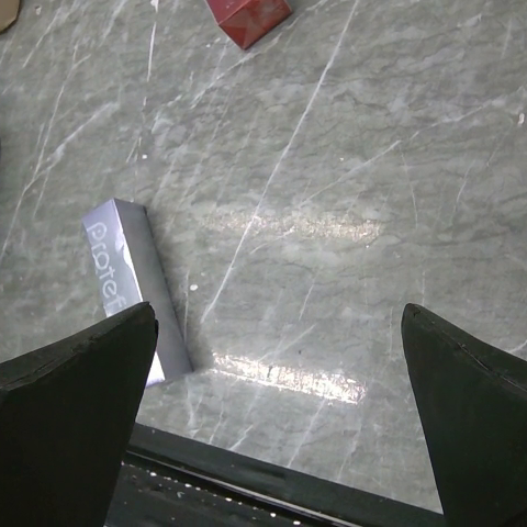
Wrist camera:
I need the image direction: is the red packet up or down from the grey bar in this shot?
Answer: up
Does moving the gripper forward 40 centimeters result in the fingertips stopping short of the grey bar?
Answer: no
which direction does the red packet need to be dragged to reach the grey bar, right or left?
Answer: left
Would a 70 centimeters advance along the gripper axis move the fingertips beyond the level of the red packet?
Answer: yes
